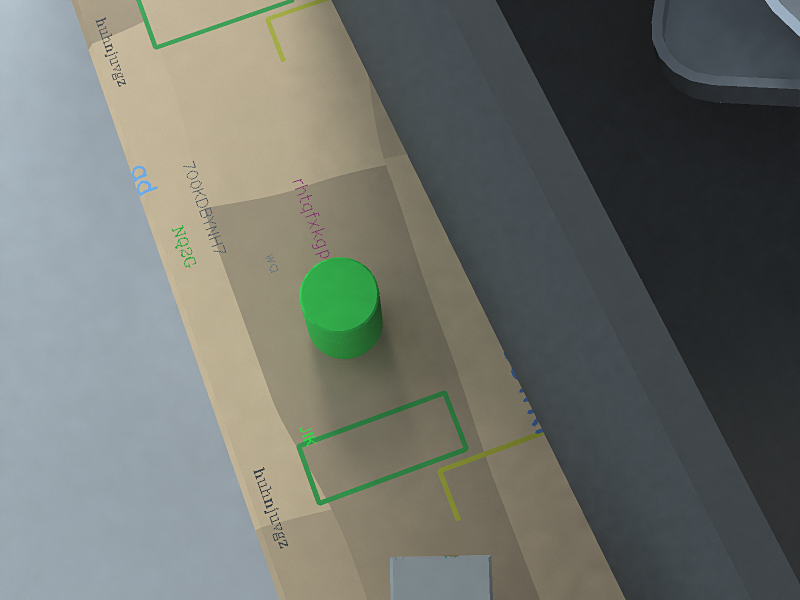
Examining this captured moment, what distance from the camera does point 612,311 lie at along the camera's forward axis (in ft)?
1.276

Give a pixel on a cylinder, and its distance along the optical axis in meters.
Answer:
(341, 307), 0.534 meters

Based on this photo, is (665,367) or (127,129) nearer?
(665,367)

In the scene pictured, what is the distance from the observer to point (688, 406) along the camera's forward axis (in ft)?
1.255

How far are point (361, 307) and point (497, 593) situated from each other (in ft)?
0.320

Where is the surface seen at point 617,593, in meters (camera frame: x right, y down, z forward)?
(0.067, 0.090, 0.540)

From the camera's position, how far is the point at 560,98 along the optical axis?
583 millimetres

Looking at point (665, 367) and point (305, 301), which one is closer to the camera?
point (665, 367)

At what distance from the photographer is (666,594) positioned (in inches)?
18.37

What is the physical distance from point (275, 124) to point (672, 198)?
0.133 m

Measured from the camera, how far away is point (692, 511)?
0.390 metres

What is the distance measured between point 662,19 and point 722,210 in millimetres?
69

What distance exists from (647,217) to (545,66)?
62mm

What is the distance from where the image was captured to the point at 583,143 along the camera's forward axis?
579 mm

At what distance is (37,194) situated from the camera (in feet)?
4.449

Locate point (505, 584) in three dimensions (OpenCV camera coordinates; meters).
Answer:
(0.032, 0.087, 0.542)

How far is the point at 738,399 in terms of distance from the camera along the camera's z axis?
1.815 ft

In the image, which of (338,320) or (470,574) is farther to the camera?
(338,320)
